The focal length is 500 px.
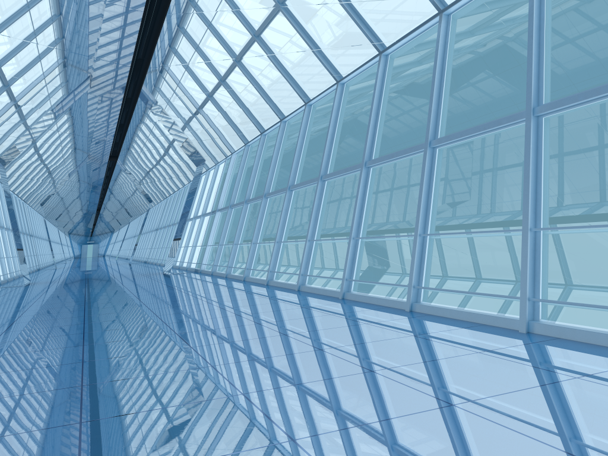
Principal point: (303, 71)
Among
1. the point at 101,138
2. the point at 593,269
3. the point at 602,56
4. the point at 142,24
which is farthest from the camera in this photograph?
the point at 602,56

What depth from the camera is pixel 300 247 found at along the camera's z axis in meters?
29.7

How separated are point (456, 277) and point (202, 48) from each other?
38493 millimetres

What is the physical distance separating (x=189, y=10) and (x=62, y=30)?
1933 millimetres

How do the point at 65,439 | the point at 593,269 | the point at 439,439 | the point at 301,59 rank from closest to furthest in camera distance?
the point at 439,439 < the point at 65,439 < the point at 301,59 < the point at 593,269

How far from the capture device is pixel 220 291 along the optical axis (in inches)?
426

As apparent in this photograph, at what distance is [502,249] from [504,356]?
43.6m

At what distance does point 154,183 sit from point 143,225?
13.9 metres

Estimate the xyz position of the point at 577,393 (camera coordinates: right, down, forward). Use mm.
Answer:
(1651, 1944, 3036)

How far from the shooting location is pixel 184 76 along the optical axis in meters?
8.50

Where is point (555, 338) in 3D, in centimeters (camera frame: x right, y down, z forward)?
(226, 240, 451)

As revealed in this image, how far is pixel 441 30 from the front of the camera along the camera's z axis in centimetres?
831

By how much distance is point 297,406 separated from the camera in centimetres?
310

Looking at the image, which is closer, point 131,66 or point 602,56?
point 131,66

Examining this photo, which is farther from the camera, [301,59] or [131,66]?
[301,59]

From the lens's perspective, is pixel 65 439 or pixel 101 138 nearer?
pixel 65 439

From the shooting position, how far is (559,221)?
46.1 metres

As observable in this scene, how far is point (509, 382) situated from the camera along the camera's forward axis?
10.9 ft

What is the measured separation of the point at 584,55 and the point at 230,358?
5639cm

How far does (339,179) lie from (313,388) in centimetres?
3165

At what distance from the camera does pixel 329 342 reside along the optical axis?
4.91 metres

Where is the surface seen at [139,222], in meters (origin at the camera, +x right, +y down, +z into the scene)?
(-18.06, 16.61, 55.30)

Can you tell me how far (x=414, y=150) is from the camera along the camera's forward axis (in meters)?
7.91
